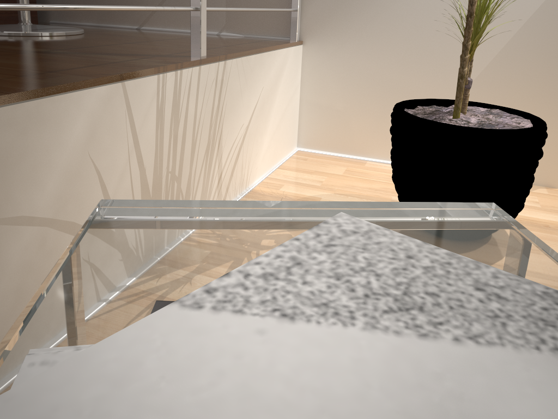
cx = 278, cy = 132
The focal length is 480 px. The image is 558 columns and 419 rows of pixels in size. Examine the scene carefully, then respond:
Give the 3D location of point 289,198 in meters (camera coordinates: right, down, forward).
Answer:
(0.03, 0.21, 1.50)

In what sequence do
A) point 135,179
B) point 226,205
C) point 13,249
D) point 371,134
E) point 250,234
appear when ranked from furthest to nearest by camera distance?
point 371,134, point 135,179, point 13,249, point 226,205, point 250,234

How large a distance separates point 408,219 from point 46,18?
7.65ft

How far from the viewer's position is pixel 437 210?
1.54ft

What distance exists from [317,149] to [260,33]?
0.53 meters

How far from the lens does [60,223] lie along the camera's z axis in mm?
789

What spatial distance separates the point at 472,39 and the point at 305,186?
698 mm

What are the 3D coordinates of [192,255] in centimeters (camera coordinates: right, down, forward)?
(-7, 9, 37)

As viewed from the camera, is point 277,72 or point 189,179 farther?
point 277,72

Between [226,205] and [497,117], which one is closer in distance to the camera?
[226,205]

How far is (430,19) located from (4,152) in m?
1.46

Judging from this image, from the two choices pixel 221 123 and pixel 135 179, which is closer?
pixel 135 179

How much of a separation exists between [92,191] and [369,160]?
1256mm

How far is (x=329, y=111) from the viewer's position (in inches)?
75.6

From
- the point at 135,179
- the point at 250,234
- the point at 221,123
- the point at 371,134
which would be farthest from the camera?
the point at 371,134

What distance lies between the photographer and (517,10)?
161 centimetres

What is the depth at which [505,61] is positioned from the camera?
65.2 inches

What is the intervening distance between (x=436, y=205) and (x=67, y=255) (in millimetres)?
342

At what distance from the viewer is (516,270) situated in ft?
1.20

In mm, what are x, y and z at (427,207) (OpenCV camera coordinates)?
(148, 74, 475)

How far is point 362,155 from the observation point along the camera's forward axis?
1.91 metres

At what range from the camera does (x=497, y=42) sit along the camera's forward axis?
5.42 feet

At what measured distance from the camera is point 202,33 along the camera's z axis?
46.2 inches
